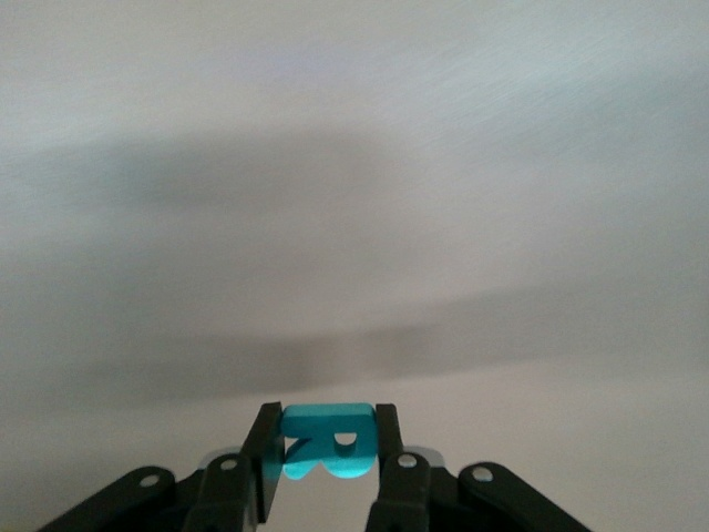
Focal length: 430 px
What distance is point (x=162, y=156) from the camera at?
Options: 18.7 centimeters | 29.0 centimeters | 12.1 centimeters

18.7 centimeters

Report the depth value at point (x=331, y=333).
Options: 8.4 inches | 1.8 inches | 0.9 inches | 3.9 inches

8.4 inches

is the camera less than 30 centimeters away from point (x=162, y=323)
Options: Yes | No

Yes

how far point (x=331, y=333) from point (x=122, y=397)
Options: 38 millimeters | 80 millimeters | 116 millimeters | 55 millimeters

116 millimeters

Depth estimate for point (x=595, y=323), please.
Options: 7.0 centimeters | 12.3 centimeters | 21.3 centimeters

21.3 centimeters

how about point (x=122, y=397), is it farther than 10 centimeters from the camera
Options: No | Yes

Yes

